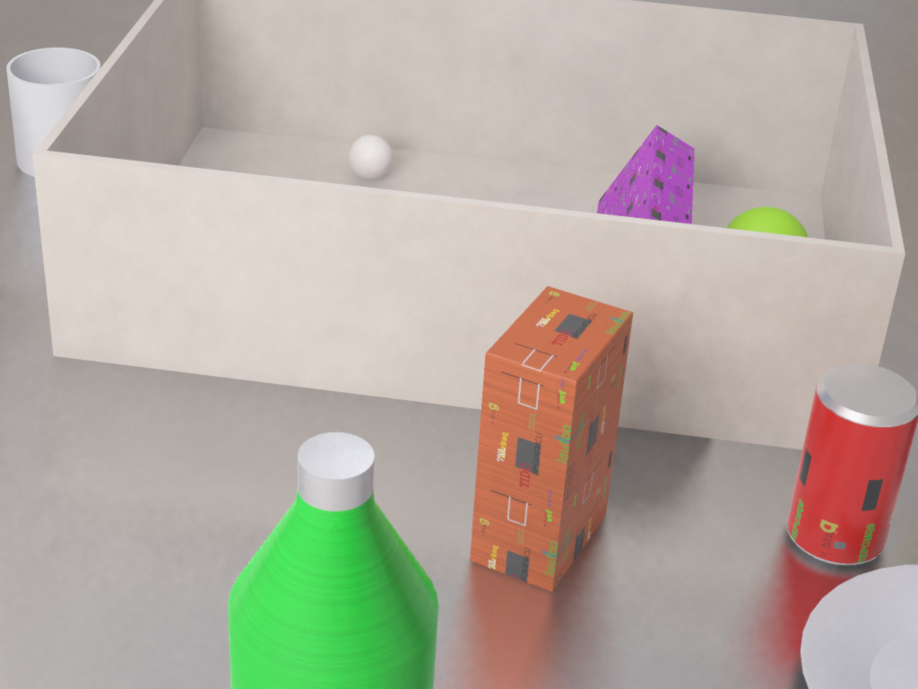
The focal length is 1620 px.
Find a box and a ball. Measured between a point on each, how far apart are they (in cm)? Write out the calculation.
Box: pixel (548, 435), depth ~ 96.9 cm
Ball: pixel (370, 157), depth ~ 144.7 cm
Difference across the image ~ 25.8 cm
Depth difference = 144.7 - 96.9 = 47.8 cm
Straight-line distance = sqrt(difference across the image**2 + depth difference**2) = sqrt(25.8**2 + 47.8**2) = 54.3 cm
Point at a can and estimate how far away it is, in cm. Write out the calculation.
Location: (853, 463)
Opposite edges: (832, 562), (875, 366)
Size in the image = sqrt((875 - 832)**2 + (562 - 366)**2) = 201 px
Actual size ~ 13.3 cm
Depth = focal length * actual size / size in the image = 1620 * 13.3 / 201 = 107.2 cm
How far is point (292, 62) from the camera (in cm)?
149.1
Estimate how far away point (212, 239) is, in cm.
114.3
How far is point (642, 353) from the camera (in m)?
1.146
